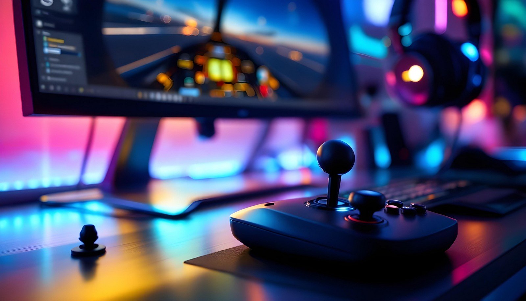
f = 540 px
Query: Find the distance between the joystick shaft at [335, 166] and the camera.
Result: 46.8 cm.
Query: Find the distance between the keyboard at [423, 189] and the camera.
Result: 65.3 cm.
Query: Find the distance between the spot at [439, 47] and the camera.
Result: 77.5 cm.
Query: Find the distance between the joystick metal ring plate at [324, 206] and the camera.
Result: 47.0 cm.
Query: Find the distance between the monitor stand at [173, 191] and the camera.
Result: 71.7 cm.
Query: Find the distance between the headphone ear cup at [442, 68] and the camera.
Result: 77.7 cm.
